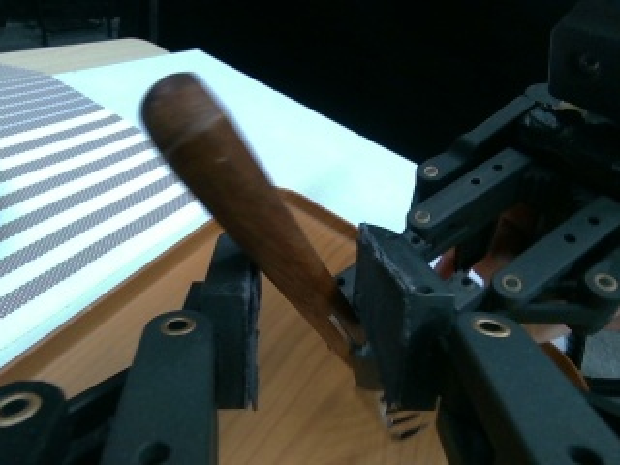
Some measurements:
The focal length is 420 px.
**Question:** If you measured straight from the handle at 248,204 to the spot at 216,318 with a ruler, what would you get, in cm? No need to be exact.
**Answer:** 2 cm.

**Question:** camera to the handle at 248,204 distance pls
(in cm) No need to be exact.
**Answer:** 8 cm.

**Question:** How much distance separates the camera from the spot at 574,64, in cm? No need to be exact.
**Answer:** 14 cm.

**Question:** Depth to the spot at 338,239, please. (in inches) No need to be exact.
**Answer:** 13 in.

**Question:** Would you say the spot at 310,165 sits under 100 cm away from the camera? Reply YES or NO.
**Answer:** YES.

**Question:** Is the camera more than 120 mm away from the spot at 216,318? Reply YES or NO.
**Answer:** NO.

